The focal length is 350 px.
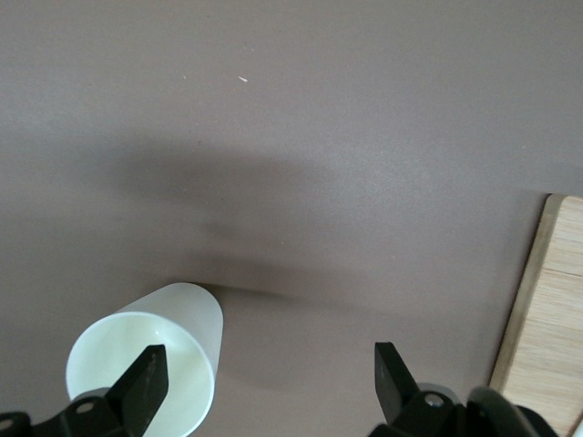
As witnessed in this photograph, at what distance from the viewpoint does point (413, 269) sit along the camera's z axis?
25.3cm

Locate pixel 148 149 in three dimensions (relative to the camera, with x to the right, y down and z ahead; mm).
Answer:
(-100, -48, 241)

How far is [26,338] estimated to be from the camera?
0.846 ft

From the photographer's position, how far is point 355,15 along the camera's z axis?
0.23 meters

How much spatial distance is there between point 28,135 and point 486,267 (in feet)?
1.10

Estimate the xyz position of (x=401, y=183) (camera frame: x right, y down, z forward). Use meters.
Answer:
(0.075, -0.025, 0.245)

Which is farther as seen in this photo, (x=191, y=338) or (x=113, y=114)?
(x=113, y=114)

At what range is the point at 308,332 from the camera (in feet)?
0.85

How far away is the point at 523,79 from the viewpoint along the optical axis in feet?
0.78

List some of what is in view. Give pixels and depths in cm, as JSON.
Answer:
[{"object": "white cup", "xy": [194, 316], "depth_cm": 19.7}, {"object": "wooden cutting board", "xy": [547, 318], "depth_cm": 24.4}]

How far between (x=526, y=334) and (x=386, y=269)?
0.11 m

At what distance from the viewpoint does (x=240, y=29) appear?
23.1cm

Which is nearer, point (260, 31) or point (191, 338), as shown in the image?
point (191, 338)

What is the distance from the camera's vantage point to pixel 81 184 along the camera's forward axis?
0.801 ft

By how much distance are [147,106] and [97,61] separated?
43 mm

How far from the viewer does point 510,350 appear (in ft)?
0.82

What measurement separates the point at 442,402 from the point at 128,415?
0.323 feet
